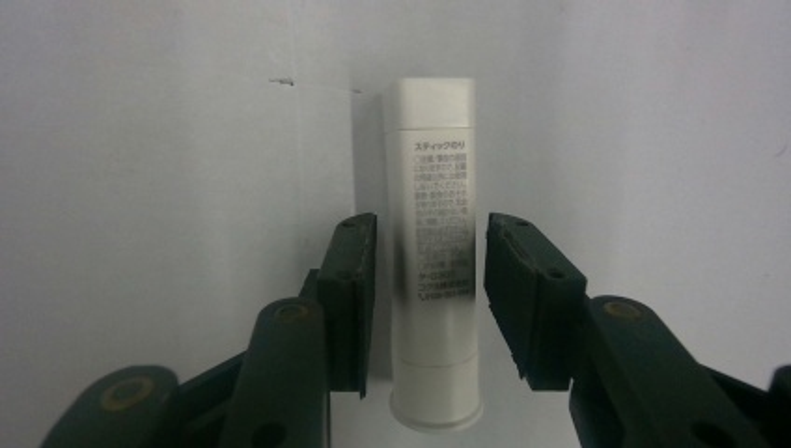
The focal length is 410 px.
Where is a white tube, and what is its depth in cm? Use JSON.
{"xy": [430, 103], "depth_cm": 9.2}
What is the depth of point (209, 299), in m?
0.109
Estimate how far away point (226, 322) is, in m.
0.111
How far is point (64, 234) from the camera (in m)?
0.098
